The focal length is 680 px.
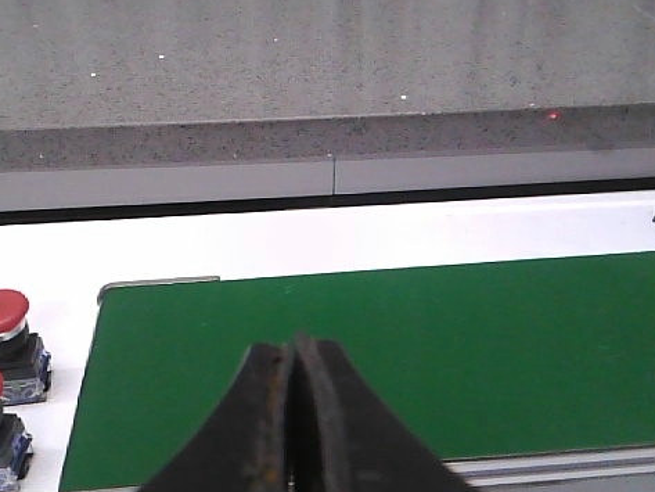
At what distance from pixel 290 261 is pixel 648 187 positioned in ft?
1.181

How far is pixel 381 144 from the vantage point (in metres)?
0.606

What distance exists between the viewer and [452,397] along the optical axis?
0.371 metres

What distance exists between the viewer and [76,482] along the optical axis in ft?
1.062

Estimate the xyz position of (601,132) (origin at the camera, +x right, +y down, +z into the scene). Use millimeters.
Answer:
(243, -101, 620)

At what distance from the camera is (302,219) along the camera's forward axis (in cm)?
62.6

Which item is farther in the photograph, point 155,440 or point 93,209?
point 93,209

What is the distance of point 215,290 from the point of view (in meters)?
0.439

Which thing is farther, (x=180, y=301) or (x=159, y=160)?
(x=159, y=160)

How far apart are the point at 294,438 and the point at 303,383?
0.033 feet

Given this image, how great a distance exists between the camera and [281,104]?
1.966 feet

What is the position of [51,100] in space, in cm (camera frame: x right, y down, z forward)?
(-24.9, -13.1, 60.1)

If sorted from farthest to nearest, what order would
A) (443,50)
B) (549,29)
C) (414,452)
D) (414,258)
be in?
(549,29), (443,50), (414,258), (414,452)

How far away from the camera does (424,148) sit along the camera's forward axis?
24.19 inches

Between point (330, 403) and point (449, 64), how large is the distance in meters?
0.626

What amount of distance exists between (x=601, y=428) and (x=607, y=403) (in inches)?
0.72

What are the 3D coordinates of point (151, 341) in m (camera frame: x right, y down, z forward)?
(-0.105, 0.057, 0.401)

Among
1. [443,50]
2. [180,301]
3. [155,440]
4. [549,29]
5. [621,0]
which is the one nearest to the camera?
[155,440]

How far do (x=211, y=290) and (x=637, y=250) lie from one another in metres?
0.372

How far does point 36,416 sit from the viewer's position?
44.1 cm

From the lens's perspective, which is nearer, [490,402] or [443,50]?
[490,402]

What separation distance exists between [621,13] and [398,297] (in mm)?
550

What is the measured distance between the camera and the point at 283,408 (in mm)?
96
